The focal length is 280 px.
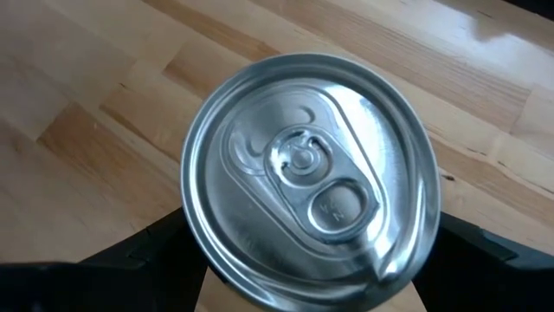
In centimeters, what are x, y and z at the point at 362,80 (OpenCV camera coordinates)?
(2.4, -2.3, 8.5)

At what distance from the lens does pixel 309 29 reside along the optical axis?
0.21m

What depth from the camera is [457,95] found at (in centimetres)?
19.2

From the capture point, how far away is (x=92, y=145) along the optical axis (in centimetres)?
19.6

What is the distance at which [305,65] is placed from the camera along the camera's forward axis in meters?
0.09

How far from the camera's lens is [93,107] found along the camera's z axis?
0.669ft

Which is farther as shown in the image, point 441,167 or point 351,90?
point 441,167

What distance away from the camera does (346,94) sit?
0.277 feet

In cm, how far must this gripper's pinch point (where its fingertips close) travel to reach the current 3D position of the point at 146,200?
12.5

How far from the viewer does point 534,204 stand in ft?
0.56

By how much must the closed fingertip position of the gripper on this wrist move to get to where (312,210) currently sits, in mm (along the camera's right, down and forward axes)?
(-3, -4, -36)

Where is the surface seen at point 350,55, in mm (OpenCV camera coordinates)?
(49, -72, 203)

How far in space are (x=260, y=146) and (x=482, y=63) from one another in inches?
7.87

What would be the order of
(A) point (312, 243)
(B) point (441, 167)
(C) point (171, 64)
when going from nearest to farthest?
(A) point (312, 243) < (B) point (441, 167) < (C) point (171, 64)

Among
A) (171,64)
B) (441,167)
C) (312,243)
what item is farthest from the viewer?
(171,64)

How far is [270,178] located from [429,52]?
0.610 ft

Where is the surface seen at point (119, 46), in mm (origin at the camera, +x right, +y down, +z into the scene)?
(-127, -85, 217)

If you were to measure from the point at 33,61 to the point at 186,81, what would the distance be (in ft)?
0.41

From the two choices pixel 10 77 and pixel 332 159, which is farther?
pixel 10 77

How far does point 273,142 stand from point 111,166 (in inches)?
6.35

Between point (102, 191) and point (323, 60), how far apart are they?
17.5 cm

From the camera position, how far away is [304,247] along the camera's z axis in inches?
2.79

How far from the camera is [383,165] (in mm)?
78

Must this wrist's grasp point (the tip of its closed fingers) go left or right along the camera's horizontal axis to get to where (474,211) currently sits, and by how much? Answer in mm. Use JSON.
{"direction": "right", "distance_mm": 108}

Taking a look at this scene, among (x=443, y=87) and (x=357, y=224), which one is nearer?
(x=357, y=224)

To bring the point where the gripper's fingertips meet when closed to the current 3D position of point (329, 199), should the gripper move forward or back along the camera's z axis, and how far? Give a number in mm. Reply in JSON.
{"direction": "back", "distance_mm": 36}

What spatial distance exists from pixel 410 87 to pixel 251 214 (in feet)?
0.55
